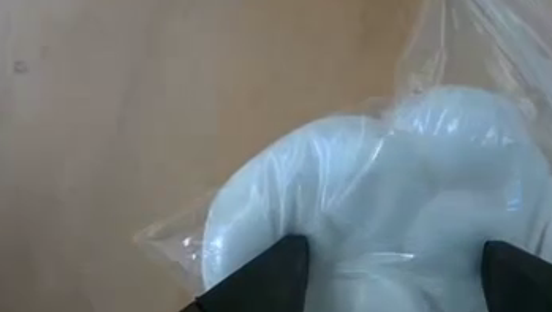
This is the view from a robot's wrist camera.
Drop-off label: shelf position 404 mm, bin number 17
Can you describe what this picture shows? Two black gripper fingers are at a clear plastic bag holding soft-looking white rounded contents, in front of a plain light brown surface.
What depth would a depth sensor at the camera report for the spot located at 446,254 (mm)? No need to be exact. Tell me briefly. Maybe 99 mm.
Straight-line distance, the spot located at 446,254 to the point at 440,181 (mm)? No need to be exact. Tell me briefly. Just about 15 mm.
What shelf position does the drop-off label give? The label gives a shelf position of 404 mm.
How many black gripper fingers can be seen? Two black gripper fingers can be seen.
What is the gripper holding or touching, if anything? The gripper's fingers are at a clear plastic bag with something white and rounded inside.
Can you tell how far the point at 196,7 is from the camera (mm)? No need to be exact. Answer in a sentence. I'd estimate 114 mm.
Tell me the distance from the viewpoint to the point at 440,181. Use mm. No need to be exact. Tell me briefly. Around 100 mm.
